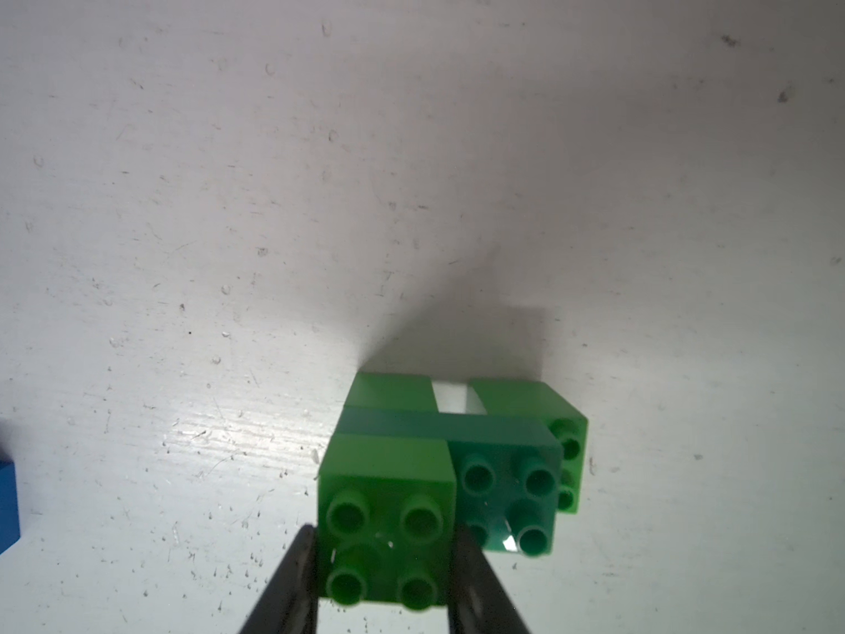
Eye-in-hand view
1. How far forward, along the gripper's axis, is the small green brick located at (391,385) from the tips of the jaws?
Looks like 0.061 meters.
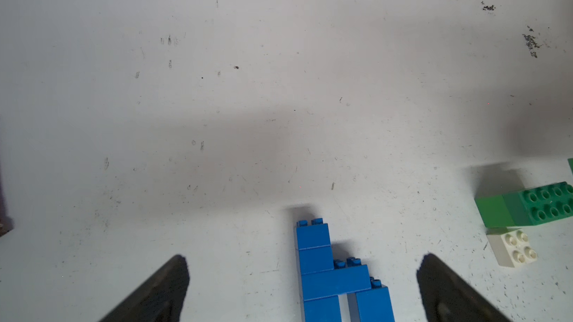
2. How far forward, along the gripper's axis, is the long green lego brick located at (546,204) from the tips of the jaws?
Looks like 0.120 meters.
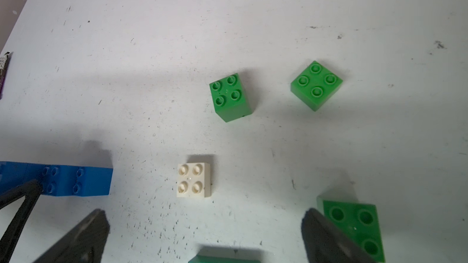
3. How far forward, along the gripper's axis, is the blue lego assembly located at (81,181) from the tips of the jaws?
Looks like 0.109 meters.
